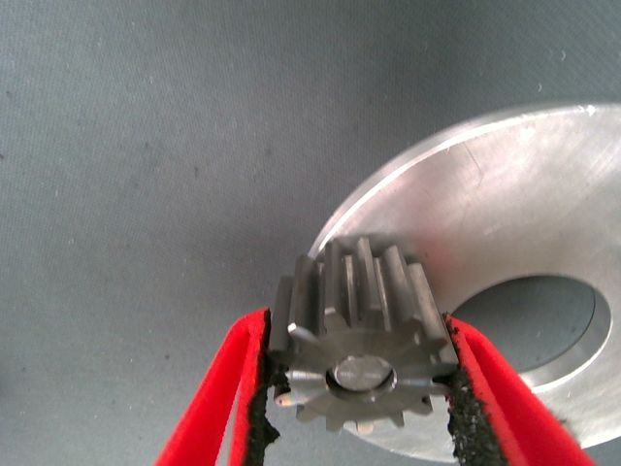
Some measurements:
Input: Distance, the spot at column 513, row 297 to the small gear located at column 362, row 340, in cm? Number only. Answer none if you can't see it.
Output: 6.4
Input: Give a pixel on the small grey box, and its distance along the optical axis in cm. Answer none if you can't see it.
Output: none
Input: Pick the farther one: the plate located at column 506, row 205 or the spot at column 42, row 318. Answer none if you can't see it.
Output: spot at column 42, row 318
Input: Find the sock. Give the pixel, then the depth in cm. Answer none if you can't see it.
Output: none
